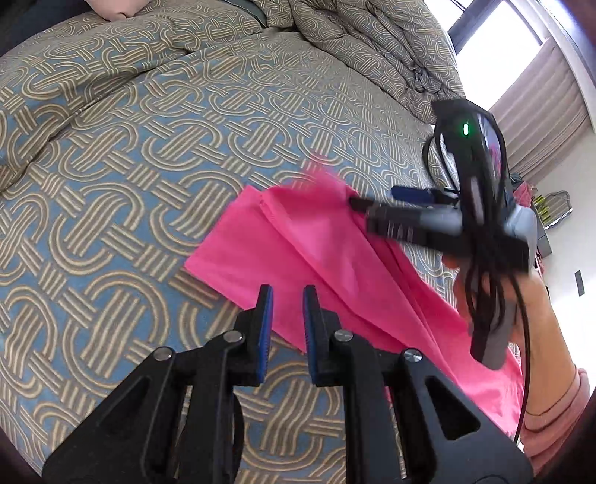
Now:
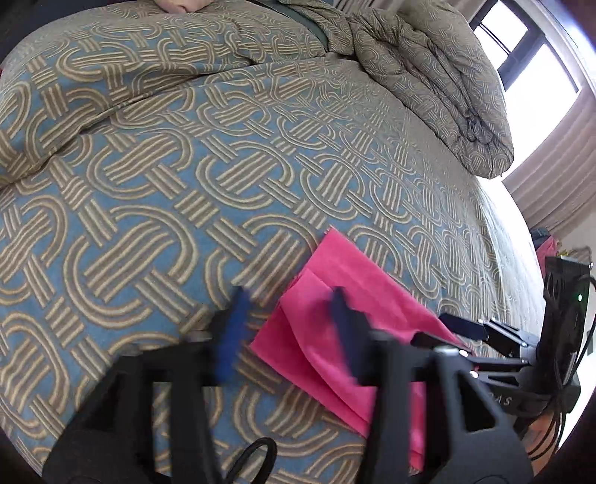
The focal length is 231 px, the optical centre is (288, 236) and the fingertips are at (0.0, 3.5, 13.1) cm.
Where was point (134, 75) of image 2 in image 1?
[85, 85]
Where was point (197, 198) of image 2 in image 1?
[143, 169]
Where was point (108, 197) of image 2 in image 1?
[77, 182]
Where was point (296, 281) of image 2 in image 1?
[225, 217]
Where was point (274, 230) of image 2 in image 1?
[204, 182]
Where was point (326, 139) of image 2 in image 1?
[254, 105]
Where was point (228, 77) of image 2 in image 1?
[165, 69]
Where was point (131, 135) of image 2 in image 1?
[89, 133]
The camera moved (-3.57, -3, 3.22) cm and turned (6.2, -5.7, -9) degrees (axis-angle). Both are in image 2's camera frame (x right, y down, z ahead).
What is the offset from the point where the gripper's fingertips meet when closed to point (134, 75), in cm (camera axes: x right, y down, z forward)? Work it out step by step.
Match in image 1: (85, 85)
Lens distortion: too large to triangulate
Depth by eye ≈ 13.6 cm
Right of the camera ≈ -14.2 cm
Down from the camera ≈ -14.9 cm
Offset = (right, down, depth) - fingertips = (-14.2, -14.9, 13.6) - (0.0, 3.5, 13.1) = (-14.2, -18.4, 0.5) cm
Is that point where the fingertips would close? no
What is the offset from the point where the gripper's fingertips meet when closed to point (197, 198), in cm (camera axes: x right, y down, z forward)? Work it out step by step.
Match in image 1: (143, 169)
Lens distortion: too large to triangulate
Depth by eye ≈ 14.6 cm
Right of the camera ≈ -6.1 cm
Down from the camera ≈ -2.6 cm
Offset = (right, down, depth) - fingertips = (-6.1, -2.6, 14.6) - (0.0, 3.5, 13.1) = (-6.1, -6.1, 1.5) cm
Is that point where the fingertips would close? no
